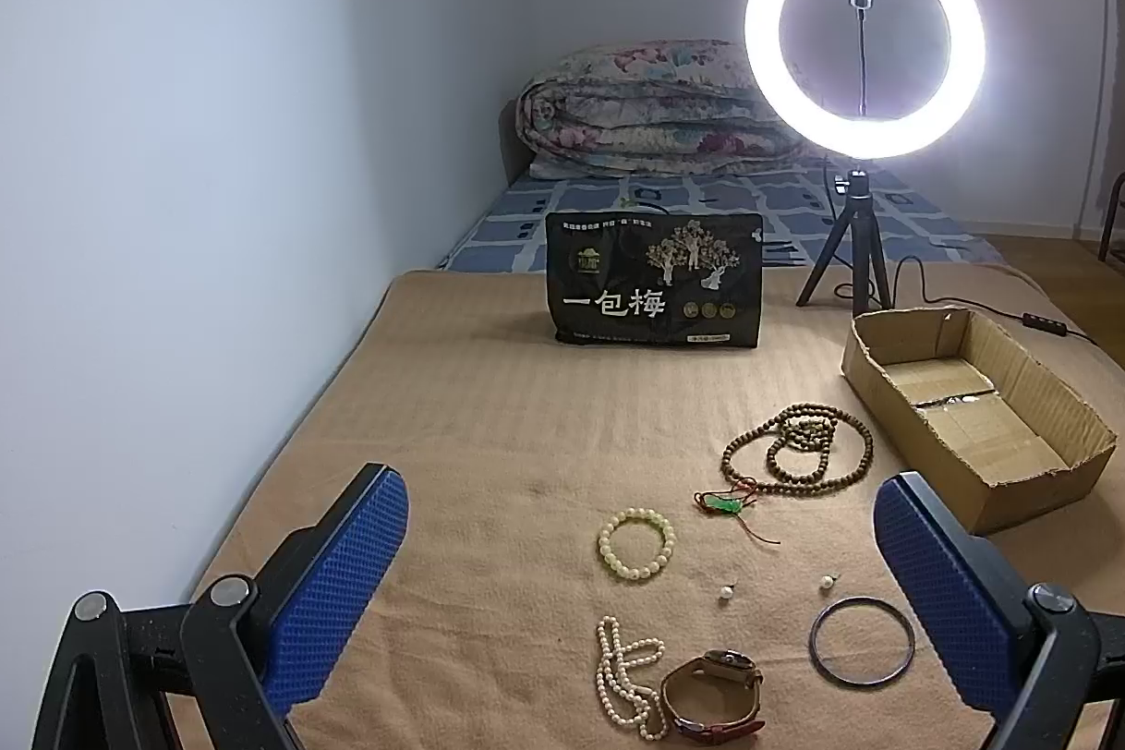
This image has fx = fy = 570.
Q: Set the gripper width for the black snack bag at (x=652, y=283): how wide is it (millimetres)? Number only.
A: 146
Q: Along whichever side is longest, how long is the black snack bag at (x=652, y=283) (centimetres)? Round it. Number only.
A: 24
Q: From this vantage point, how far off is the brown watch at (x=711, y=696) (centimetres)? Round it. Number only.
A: 28
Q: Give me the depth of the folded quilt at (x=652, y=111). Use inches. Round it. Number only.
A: 51
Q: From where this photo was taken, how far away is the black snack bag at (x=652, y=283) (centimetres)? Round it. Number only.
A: 62
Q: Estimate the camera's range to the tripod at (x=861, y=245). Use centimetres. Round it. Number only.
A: 61
